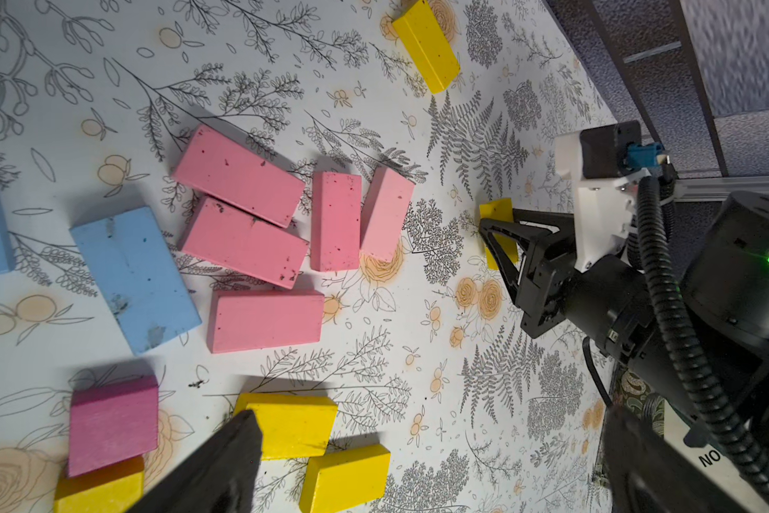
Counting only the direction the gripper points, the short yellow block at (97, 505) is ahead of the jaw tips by 23 mm.
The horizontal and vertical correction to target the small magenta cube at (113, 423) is 140 mm left and 57 mm down.
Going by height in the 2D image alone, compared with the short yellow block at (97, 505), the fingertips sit higher.
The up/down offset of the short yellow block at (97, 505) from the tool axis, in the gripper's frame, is 84 mm down.
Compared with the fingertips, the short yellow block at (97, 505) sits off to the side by 145 mm left.
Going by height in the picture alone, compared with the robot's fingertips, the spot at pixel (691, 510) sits lower.
